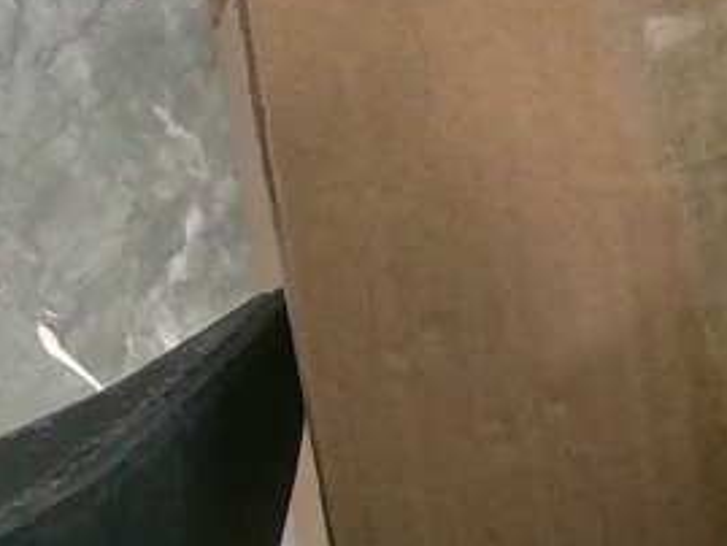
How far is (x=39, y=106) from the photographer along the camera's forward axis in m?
0.28

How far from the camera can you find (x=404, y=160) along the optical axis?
4.30 inches

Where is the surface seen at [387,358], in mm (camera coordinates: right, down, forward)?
(3, 8, 112)

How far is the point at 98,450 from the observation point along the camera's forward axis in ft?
0.34

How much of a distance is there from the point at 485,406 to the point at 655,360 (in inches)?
0.67

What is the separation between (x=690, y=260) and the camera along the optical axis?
11.0 centimetres

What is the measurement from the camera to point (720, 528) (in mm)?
114

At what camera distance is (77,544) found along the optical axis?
0.307ft

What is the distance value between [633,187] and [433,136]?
0.77 inches

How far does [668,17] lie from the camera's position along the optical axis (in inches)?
4.18

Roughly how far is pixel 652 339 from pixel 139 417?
0.154ft

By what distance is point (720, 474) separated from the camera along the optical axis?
0.11 metres

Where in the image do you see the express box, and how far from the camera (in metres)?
(549, 131), 0.108 metres

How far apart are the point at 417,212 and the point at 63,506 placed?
39mm

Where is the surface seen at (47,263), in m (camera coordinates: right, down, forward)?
(-0.069, -0.003, 0.287)
